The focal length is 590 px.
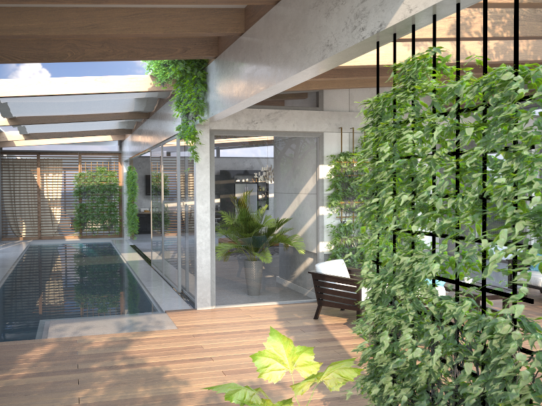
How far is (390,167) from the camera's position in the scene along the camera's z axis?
3231 mm

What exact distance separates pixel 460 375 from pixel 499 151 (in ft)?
3.45

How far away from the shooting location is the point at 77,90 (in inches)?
365

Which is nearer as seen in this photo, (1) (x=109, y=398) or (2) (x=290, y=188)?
(1) (x=109, y=398)

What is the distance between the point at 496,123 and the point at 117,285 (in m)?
9.72

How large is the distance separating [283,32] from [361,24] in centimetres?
146

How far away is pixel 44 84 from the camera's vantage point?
9105 mm

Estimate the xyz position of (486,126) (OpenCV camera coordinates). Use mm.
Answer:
(990, -352, 2760)

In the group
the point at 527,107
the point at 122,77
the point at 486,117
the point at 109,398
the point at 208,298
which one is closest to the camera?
the point at 486,117

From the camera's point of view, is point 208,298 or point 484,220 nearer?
point 484,220

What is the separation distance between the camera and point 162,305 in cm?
913

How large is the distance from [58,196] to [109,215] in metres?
2.03

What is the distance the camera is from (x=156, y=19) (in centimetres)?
589

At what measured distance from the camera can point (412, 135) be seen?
323 cm

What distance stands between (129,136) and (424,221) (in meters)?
16.1

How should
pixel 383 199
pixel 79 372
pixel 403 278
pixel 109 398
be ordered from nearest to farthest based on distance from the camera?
pixel 403 278
pixel 383 199
pixel 109 398
pixel 79 372

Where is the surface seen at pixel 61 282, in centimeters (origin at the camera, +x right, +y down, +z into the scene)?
(-416, 159, 1164)

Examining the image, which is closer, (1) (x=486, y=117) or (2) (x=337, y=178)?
(1) (x=486, y=117)

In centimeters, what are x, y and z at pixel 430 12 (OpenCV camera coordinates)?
(82, -99, 310)

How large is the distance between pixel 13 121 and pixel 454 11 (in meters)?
11.8

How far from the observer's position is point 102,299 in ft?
32.5

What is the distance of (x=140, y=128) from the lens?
1528 cm

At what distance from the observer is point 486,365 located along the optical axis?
9.14 feet
